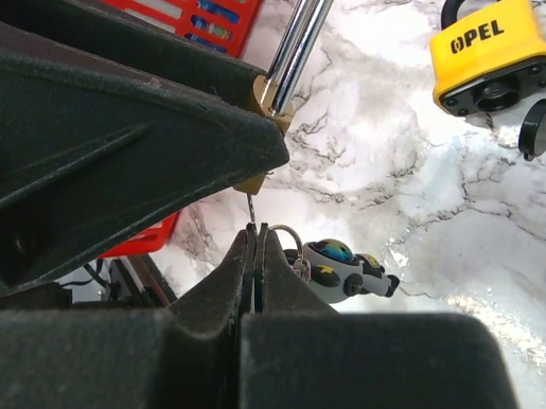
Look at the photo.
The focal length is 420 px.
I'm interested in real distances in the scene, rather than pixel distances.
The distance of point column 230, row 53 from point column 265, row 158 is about 273 millimeters.
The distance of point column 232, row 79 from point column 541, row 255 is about 147 millimeters.
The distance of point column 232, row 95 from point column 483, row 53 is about 113 millimeters.
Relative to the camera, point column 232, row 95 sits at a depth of 134 millimeters.
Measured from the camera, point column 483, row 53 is 172 millimeters away.
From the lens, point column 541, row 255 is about 174 millimeters away.
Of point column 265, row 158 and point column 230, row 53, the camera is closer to point column 265, row 158.
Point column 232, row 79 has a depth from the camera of 131 millimeters.
